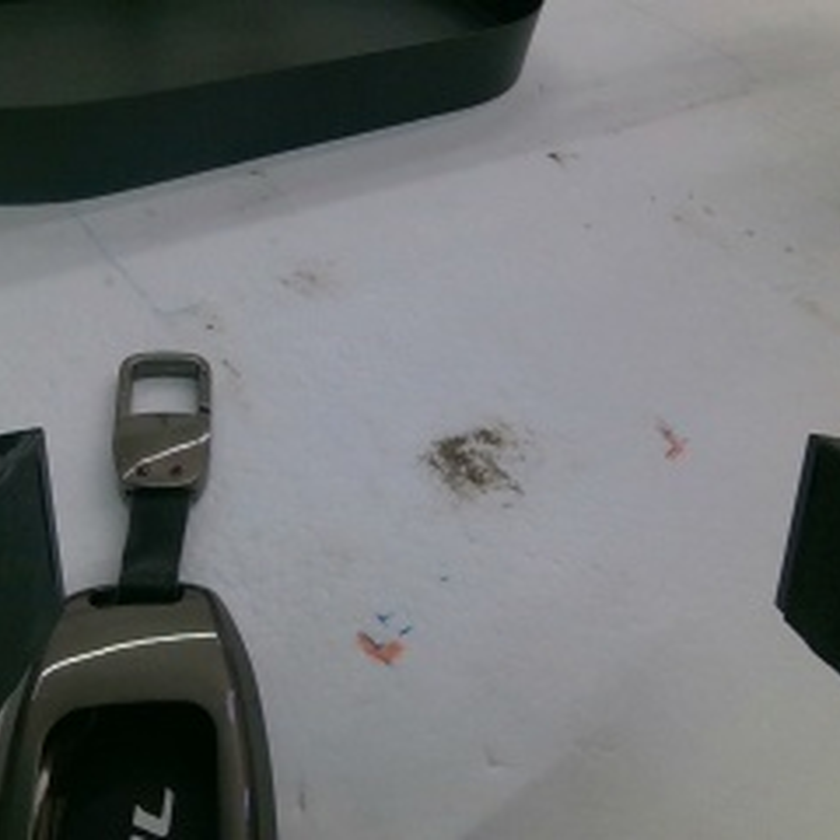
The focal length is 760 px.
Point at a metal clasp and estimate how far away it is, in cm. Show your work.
Position in the image: (159, 442)
Edges: (117, 423), (208, 423)
Size in pixels = 208 - 117 = 91 px
Real size ≈ 2.0 cm
Distance from the camera = focal length · real size / size in pixels = 760 · 2.0 / 91 = 16.7 cm
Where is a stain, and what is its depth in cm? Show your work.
Position in the image: (463, 456)
Edges: (432, 465), (509, 459)
Size in pixels = √((509 - 432)² + (465 - 459)²) = 77 px
Real size ≈ 2.0 cm
Distance from the camera = focal length · real size / size in pixels = 760 · 2.0 / 77 = 19.7 cm
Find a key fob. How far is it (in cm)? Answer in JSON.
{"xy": [134, 761], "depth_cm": 11.9}
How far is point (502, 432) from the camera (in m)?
0.192
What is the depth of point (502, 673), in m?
0.150
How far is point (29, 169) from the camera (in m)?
0.217
